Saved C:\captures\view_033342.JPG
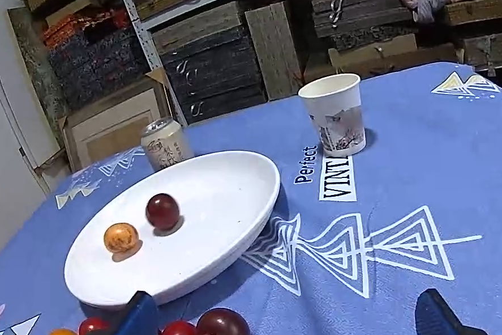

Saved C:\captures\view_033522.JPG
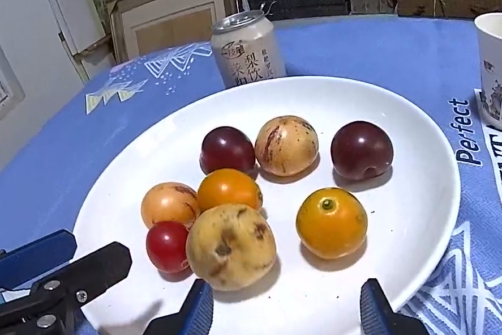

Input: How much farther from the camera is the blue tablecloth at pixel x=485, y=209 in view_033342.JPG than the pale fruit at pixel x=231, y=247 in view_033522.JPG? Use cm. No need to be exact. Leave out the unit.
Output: 10
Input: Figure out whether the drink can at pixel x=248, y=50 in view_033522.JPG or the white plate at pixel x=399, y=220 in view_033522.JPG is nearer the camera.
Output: white plate
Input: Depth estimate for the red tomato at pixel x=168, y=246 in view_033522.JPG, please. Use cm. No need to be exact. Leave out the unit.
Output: 19
